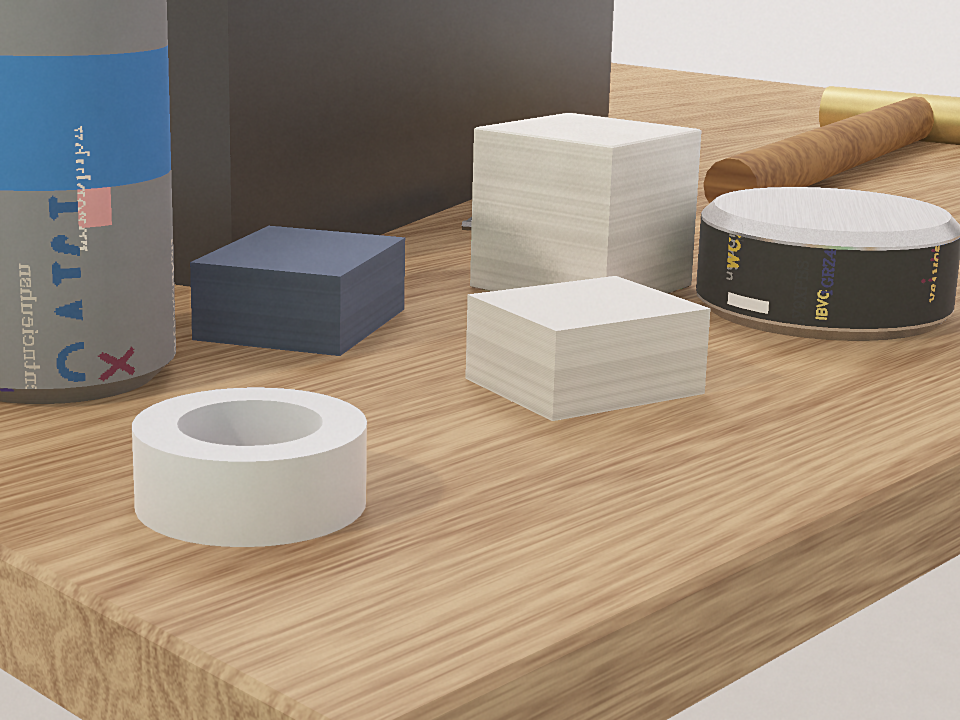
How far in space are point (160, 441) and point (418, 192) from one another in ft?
1.122

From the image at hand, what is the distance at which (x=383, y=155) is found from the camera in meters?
0.639

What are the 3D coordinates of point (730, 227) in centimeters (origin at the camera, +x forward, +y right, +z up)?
(51.9, 8.0, 4.2)

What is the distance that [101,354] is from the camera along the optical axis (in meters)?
0.425

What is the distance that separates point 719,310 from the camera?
52.9 cm

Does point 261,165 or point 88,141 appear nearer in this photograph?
point 88,141

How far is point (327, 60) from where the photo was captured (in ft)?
1.929

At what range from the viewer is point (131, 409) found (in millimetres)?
426

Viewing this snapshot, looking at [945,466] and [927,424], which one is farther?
[927,424]

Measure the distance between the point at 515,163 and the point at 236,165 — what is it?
0.093m

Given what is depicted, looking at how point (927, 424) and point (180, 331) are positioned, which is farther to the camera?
point (180, 331)

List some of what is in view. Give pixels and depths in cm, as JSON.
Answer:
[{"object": "block", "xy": [586, 346], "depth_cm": 42.6}]

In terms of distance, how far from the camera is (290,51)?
0.563m

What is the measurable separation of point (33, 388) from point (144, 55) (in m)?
0.091

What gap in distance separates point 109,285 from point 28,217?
0.089ft

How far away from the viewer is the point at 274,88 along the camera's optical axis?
1.827 feet

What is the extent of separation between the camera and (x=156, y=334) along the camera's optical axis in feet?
1.438

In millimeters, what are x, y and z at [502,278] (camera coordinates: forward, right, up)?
(556, 8, 28)
